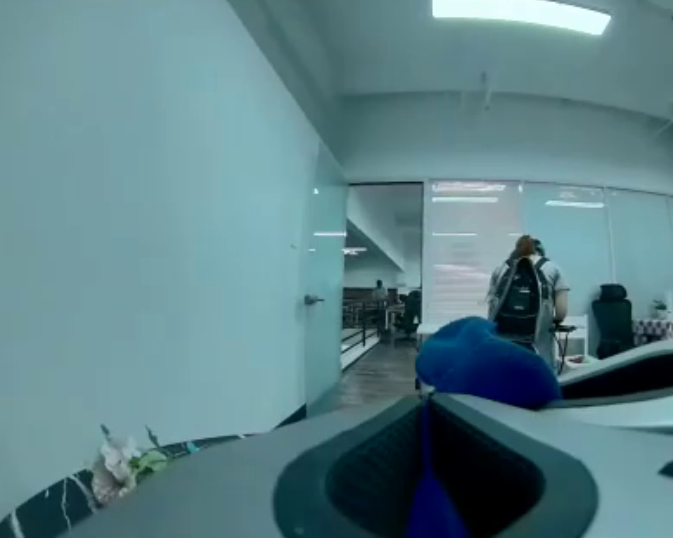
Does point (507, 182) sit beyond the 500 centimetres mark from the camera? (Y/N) N
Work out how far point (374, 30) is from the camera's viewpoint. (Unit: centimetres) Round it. ~196 centimetres
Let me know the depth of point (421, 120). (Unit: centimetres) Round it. ~270 centimetres
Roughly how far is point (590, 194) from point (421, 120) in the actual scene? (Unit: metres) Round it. ~2.25 metres
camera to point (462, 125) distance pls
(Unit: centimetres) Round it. ~252 centimetres
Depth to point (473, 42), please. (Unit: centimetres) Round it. ~176 centimetres
